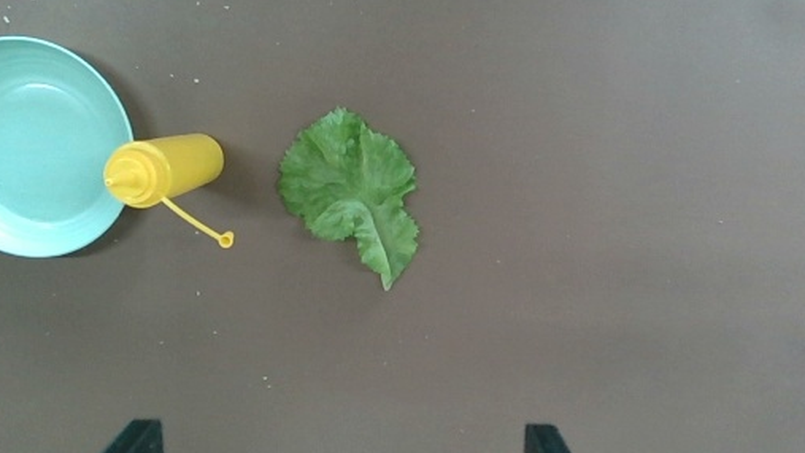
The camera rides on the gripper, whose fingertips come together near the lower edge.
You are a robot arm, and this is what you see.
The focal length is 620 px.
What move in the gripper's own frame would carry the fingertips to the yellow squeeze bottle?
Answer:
left 15.5cm, up 5.8cm and forward 27.2cm
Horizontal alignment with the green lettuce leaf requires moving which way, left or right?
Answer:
left
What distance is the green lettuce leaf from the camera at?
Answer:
56.5cm
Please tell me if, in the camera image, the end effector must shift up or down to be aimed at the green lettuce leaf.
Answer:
up
